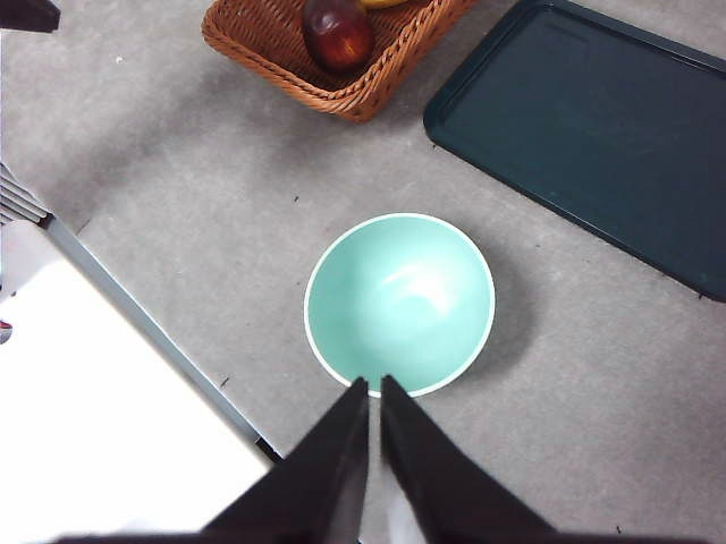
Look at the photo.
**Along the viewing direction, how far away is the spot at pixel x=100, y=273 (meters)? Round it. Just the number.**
0.46

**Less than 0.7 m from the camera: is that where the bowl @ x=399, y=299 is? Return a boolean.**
true

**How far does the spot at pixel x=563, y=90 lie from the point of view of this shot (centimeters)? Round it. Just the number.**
40

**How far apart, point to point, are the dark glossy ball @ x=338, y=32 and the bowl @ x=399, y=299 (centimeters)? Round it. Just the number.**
22

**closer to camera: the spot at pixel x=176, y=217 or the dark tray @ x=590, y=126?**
dark tray @ x=590, y=126

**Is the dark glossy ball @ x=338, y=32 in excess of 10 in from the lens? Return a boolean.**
true

